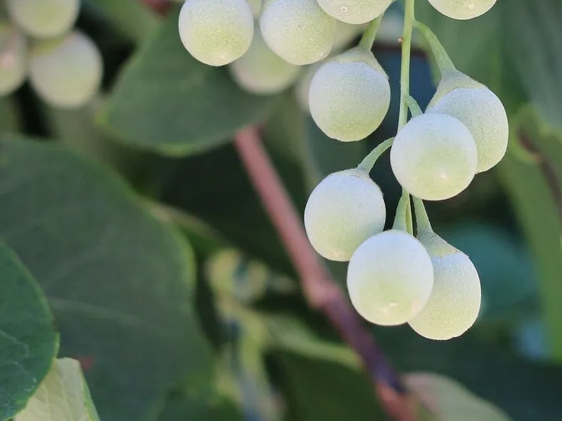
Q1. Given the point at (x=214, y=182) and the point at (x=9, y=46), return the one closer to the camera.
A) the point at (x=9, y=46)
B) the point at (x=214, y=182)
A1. A

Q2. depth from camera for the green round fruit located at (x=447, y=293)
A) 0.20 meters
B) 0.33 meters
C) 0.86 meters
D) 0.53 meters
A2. B

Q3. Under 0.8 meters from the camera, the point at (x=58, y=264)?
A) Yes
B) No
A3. A

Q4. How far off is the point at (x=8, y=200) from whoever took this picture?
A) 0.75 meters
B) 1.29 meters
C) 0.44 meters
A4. C

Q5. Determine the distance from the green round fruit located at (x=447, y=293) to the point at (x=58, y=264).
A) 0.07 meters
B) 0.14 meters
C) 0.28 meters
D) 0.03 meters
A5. B

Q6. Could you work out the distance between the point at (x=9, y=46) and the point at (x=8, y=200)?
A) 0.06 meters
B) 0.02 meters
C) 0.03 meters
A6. C

